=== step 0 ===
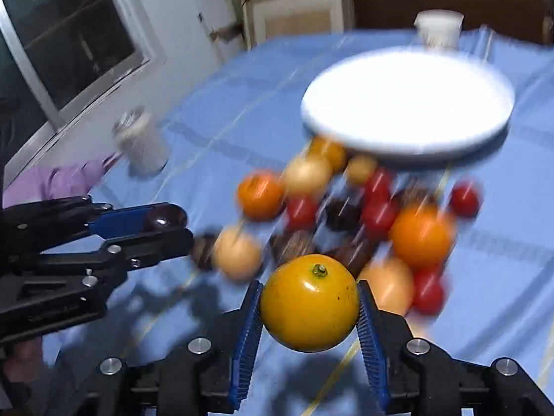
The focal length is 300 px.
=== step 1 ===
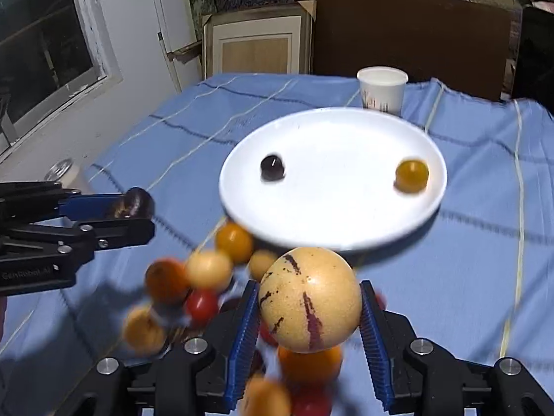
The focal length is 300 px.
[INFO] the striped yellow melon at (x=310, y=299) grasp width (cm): 3.7
